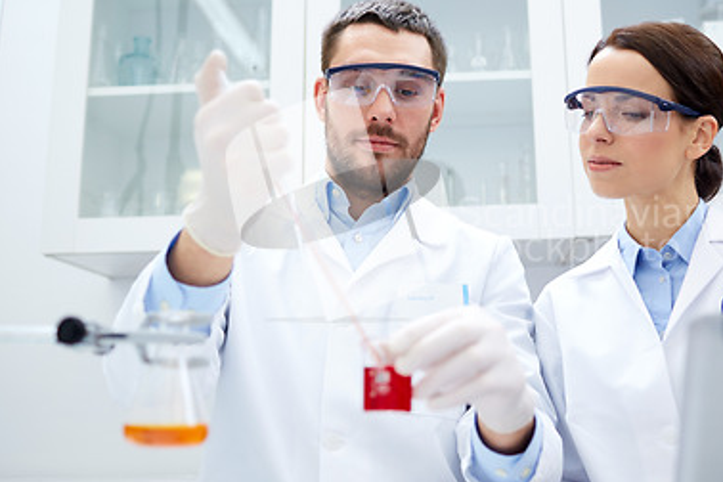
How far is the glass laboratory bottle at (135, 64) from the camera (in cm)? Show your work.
Edge pixels: (137, 36), (137, 85)
Physical size ≈ 15.8 cm
Size in the image = 85 − 36 = 49 px
Focal length ≈ 730 px
Depth = focal length × physical size ÷ size in the image = 730 × 15.8 ÷ 49 = 235.4 cm
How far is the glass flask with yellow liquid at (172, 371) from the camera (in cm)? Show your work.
Edge pixels: (172, 311), (164, 447)
Physical size ≈ 12.8 cm
Size in the image = √((172 − 164)² + (447 − 311)²) = 136 px
Depth = focal length × physical size ÷ size in the image = 730 × 12.8 ÷ 136 = 68.7 cm
